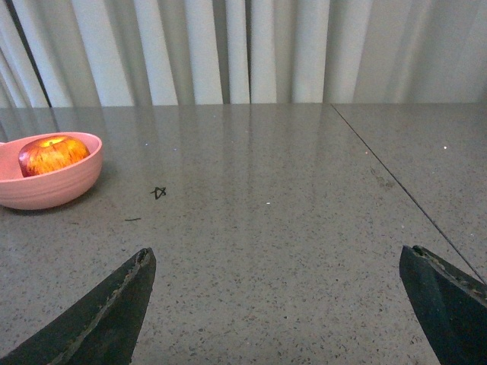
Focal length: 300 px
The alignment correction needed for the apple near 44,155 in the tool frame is 23 cm to the left and 7 cm down.
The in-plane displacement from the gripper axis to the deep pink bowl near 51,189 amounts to 21 cm to the left and 9 cm down.
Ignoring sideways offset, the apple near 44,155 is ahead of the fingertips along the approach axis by 23 cm.
